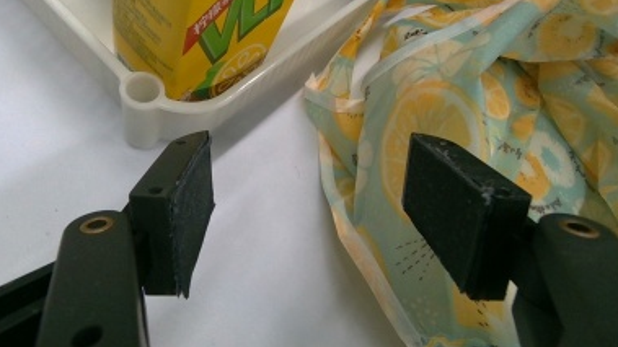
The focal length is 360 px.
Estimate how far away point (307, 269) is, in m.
0.165
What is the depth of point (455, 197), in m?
0.080
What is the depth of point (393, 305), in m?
0.147
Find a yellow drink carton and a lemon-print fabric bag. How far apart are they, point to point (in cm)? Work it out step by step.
Yellow drink carton: at (201, 7), depth ≈ 11.3 cm
Lemon-print fabric bag: at (522, 113), depth ≈ 27.3 cm
Gap across the image ≈ 21.7 cm
Depth gap = 27.3 - 11.3 = 16.0 cm
Distance = √(gap across the image² + depth gap²) = √(21.7² + 16.0²) = 27.0 cm
